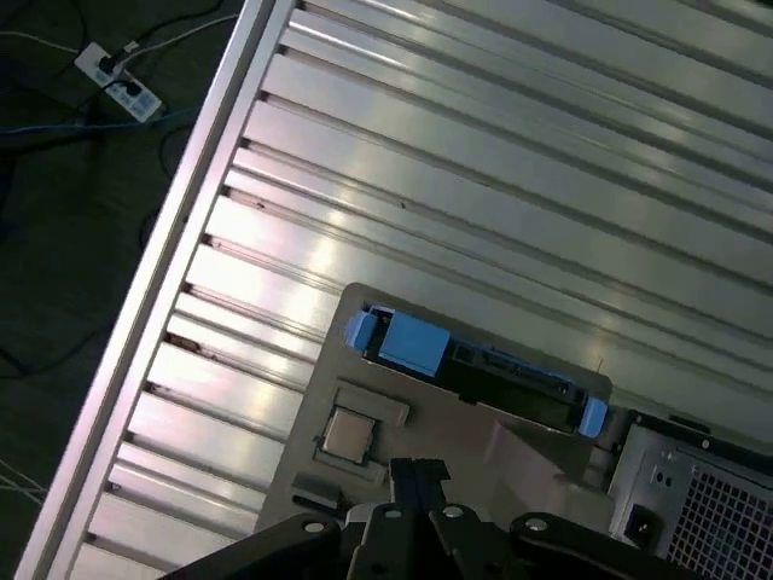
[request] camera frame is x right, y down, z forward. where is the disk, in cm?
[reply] [3.8, 2.9, 21.1]
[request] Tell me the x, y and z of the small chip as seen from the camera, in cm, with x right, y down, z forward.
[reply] [-2.5, 9.8, 34.5]
